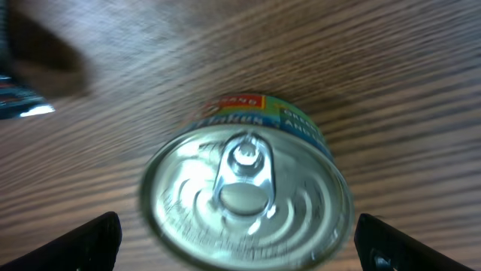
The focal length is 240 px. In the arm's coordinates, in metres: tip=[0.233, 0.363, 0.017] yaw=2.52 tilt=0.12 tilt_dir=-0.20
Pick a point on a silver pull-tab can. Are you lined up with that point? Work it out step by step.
Silver pull-tab can: pixel (246, 199)
Going straight down, the gripper lands at: (237, 224)
Offset right in the picture ~ 0.003 m
Offset up in the picture ~ 0.016 m
Picture right, in the arm's axes = (cos(yaw), sin(yaw)) = (cos(2.52), sin(2.52)) = (-0.813, 0.582)
Picture up, in the arm's axes = (-sin(yaw), cos(yaw)) = (-0.582, -0.813)
Move = offset right * picture right + offset up * picture up = 0.003 * (-0.813, 0.582) + 0.016 * (-0.582, -0.813) = (-0.012, -0.011) m
Goal = tip + move = (0.233, 0.363) + (-0.012, -0.011) = (0.221, 0.352) m
Length of the move = sqrt((-0.012)**2 + (-0.011)**2) = 0.016 m
Lined up (within 0.02 m)? 0.016 < 0.02, so yes
